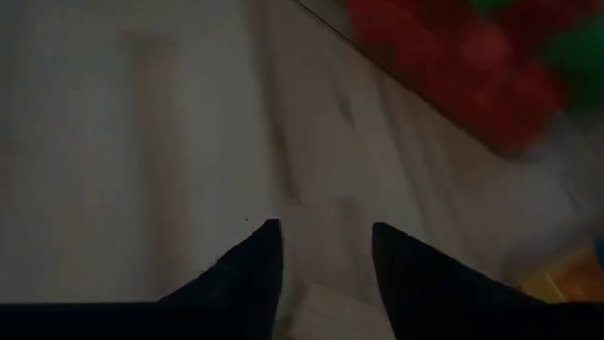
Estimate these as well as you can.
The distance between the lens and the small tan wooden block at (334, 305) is 16.0 cm.
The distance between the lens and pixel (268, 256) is 7.9 cm.
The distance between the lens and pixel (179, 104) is 19.6 cm.
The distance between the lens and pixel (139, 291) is 15.7 cm.
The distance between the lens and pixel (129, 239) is 16.5 cm.
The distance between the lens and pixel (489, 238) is 17.7 cm.
